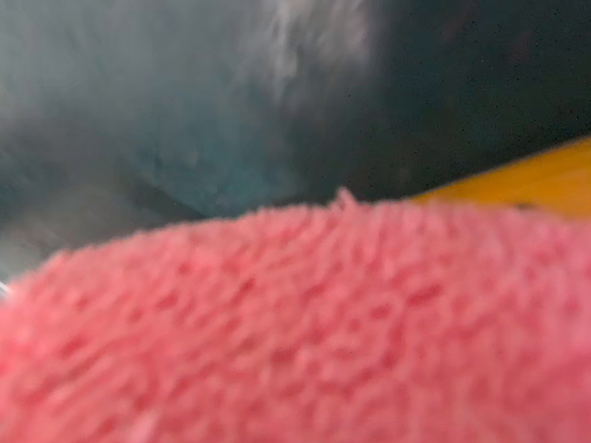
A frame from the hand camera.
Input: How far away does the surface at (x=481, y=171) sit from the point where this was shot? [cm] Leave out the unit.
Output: 7.4
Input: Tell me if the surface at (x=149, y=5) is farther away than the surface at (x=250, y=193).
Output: No
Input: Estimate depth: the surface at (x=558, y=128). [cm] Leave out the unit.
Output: 6.4
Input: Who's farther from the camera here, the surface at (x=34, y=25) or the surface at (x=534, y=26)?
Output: surface at (x=34, y=25)
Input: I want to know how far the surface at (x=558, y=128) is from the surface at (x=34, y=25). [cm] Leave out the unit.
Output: 11.0
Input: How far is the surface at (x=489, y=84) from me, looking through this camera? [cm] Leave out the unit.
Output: 6.3
